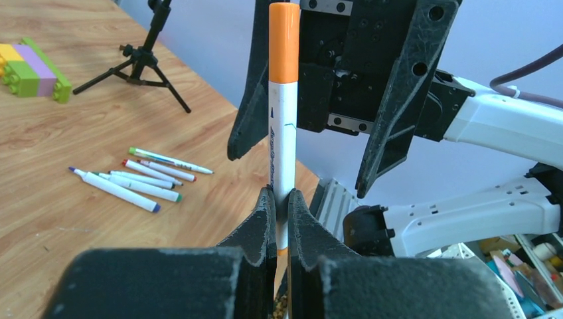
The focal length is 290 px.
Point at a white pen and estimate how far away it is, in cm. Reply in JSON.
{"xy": [120, 192], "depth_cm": 35.1}
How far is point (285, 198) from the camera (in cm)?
13.0
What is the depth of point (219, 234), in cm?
41.0
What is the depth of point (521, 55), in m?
0.532
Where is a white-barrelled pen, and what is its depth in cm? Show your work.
Position in the image: (129, 164)
Edges: (122, 161), (182, 184)
Apparent size = √((182 − 122)² + (184 − 161)²) = 64 px
Actual size ≈ 8.5 cm
Depth = focal length × actual size ÷ apparent size = 290 × 8.5 ÷ 64 = 38.5 cm
